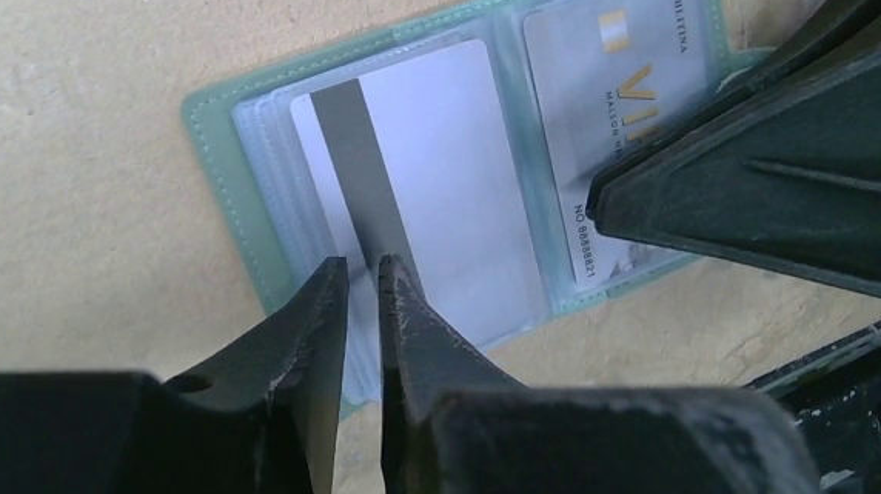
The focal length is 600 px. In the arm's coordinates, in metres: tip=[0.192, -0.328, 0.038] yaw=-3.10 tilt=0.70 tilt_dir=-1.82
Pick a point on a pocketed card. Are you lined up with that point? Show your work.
Pocketed card: at (407, 150)
Where the gripper would land, going straight down: (347, 245)
Gap right in the image ≈ 0.016 m
Gap up in the image ≈ 0.027 m
Image right, in the arm's axes = (cos(yaw), sin(yaw)) = (cos(-3.10), sin(-3.10)) = (-0.999, -0.042)
Image up, in the arm's axes = (-sin(yaw), cos(yaw)) = (0.042, -0.999)
Move = gap right * image right + gap up * image up = 0.016 * (-0.999, -0.042) + 0.027 * (0.042, -0.999) = (-0.015, -0.028) m
Goal = tip + move = (0.192, -0.328) + (-0.015, -0.028) = (0.177, -0.356) m
Length of the move = sqrt((-0.015)^2 + (-0.028)^2) = 0.032 m
Lined up (within 0.02 m)? 0.032 >= 0.02, so no
